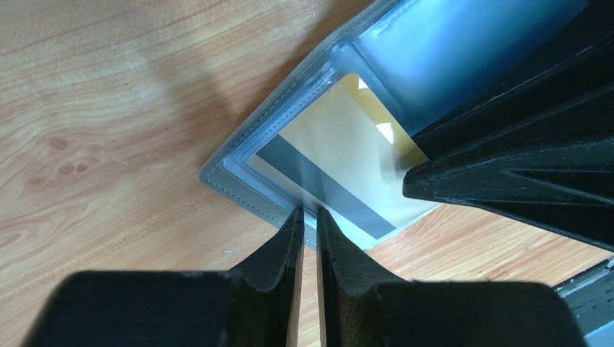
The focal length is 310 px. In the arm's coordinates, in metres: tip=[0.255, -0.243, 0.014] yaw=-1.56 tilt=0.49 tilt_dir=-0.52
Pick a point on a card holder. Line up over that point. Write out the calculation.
Card holder: pixel (323, 151)
Going straight down, the gripper lands at: (305, 203)
Gap right in the picture ≈ 0.002 m
Gap up in the picture ≈ 0.035 m
Picture right, in the arm's axes = (cos(yaw), sin(yaw)) = (cos(-1.56), sin(-1.56)) = (0.011, -1.000)
Picture up, in the arm's axes = (-sin(yaw), cos(yaw)) = (1.000, 0.011)
Move = gap right × picture right + gap up × picture up = 0.002 × (0.011, -1.000) + 0.035 × (1.000, 0.011) = (0.035, -0.002) m
Goal = tip + move = (0.255, -0.243) + (0.035, -0.002) = (0.290, -0.245) m
Length of the move = √(0.035² + (-0.002)²) = 0.035 m
Already lined up (within 0.02 m)? 0.035 ≥ 0.02, so no
